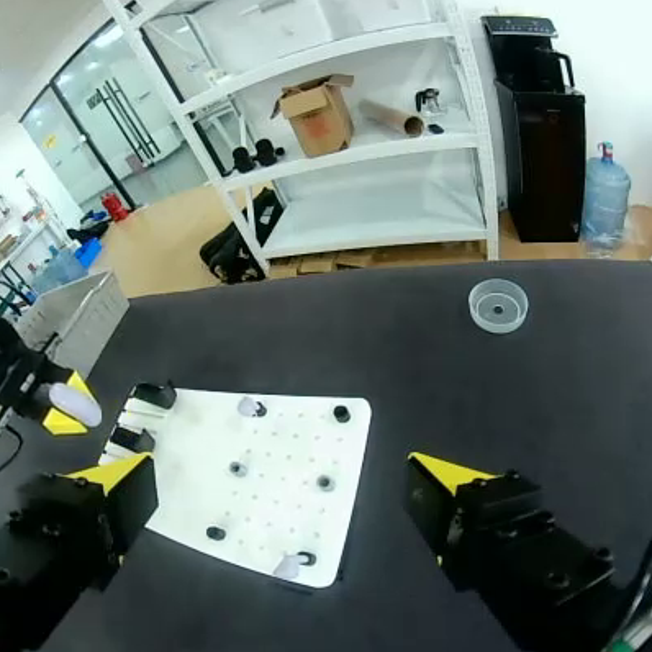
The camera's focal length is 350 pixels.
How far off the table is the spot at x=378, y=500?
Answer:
0.0 cm
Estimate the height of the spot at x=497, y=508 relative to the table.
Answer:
17.9 cm
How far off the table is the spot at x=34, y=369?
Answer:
13.6 cm
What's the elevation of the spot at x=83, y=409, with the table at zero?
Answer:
10.2 cm
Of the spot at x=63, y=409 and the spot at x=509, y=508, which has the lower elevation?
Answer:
the spot at x=63, y=409
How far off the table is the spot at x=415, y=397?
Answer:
0.0 cm
